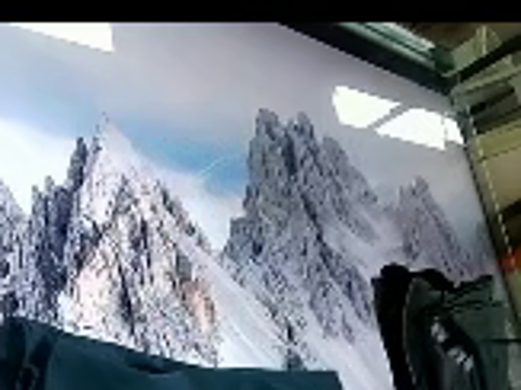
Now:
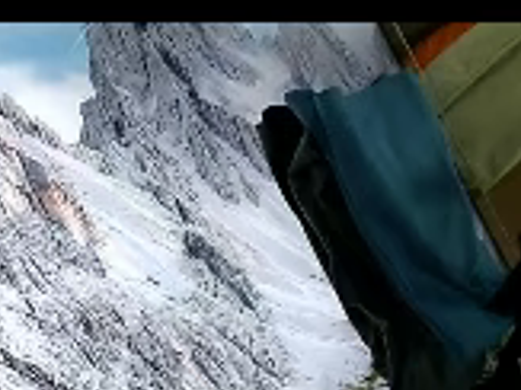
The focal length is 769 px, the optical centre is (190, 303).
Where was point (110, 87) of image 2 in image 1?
[256, 213]
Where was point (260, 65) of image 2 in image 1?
[379, 228]
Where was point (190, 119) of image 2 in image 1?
[312, 257]
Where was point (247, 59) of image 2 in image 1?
[370, 221]
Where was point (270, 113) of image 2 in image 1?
[388, 270]
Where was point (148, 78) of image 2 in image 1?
[288, 214]
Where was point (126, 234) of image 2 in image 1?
[241, 338]
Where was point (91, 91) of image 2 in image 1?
[241, 211]
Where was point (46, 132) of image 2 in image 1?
[200, 236]
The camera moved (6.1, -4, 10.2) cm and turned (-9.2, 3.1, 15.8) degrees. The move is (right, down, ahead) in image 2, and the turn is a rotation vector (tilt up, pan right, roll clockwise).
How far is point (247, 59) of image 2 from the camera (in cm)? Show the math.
Match in image 1: (370, 221)
Lens distortion: small
Without the rotation = (370, 221) rotated by (9.2, -3.1, -15.8) degrees = (286, 54)
Shift in x = 286 − 247 = 39 px
Pixels from centre = 286 − 190 = 96 px
Depth = (focal length × move right − pixels from centre × move ahead) / shift = (769 × 6.1 − 96 × 10.2) / 39 = (4690.9 − 979.2) / 39 = 3711.7 / 39 = 95.2 cm
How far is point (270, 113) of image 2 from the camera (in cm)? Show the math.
Match in image 1: (388, 270)
Lens distortion: small
Without the rotation = (388, 270) rotated by (9.2, -3.1, -15.8) degrees = (315, 99)
Shift in x = 315 − 270 = 45 px
Pixels from centre = 315 − 190 = 125 px
Depth = (focal length × move right − pixels from centre × move ahead) / shift = (769 × 6.1 − 125 × 10.2) / 45 = (4690.9 − 1275) / 45 = 3415.9 / 45 = 75.9 cm
